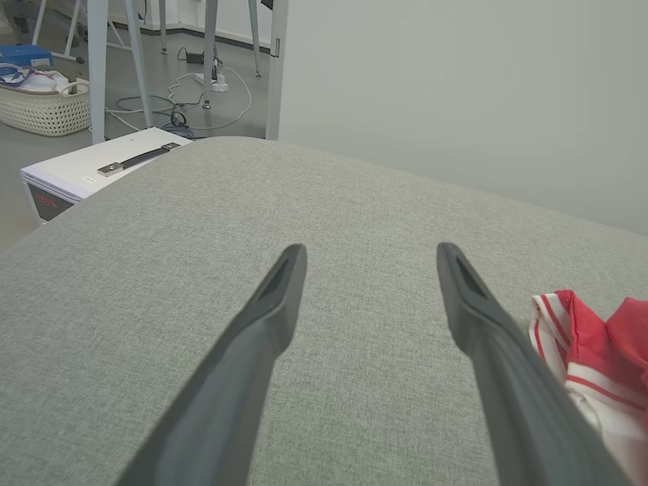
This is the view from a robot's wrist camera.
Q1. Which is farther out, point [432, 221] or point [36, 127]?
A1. Point [36, 127]

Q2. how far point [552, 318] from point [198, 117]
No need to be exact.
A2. ~158 centimeters

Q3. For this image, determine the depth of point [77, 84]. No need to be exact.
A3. ~112 centimeters

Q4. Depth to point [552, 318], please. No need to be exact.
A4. ~23 centimeters

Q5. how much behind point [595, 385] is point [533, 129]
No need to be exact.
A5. ~41 centimeters

